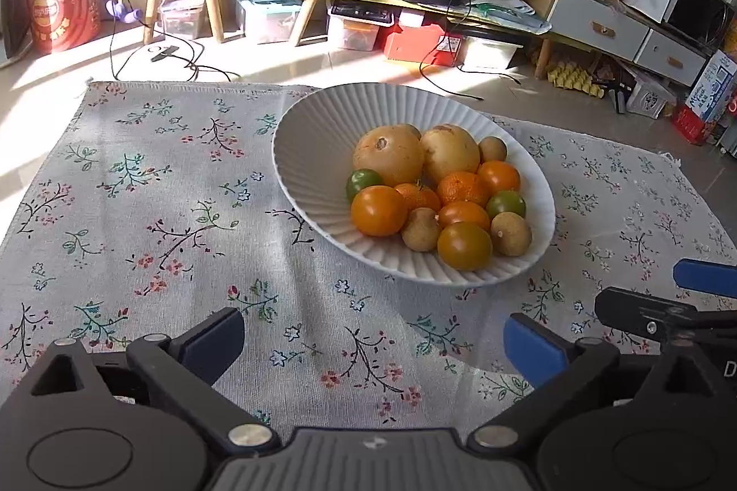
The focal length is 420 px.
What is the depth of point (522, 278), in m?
0.27
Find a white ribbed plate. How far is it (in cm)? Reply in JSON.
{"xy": [320, 132], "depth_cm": 29.8}
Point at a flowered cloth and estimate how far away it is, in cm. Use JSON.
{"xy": [155, 218], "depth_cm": 23.9}
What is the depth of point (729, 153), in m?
1.55
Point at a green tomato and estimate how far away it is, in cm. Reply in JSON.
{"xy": [360, 180], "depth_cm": 25.9}
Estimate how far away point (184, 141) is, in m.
0.29
